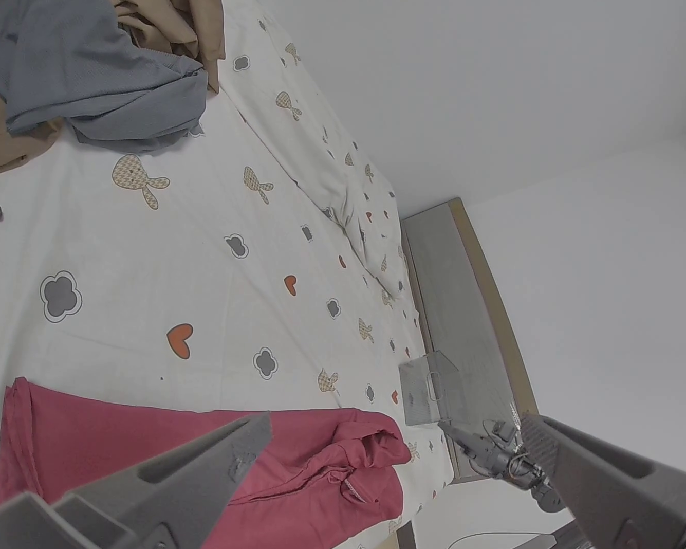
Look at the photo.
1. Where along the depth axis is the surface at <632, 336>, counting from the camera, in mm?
~800 millimeters
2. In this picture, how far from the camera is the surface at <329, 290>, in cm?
~65.0 centimeters
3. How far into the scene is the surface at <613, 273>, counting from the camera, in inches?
~37.9 inches
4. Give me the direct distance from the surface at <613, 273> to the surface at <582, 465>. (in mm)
~1633 millimeters
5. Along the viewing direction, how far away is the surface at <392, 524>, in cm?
~45.6 centimeters
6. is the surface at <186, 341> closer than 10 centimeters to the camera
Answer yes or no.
no
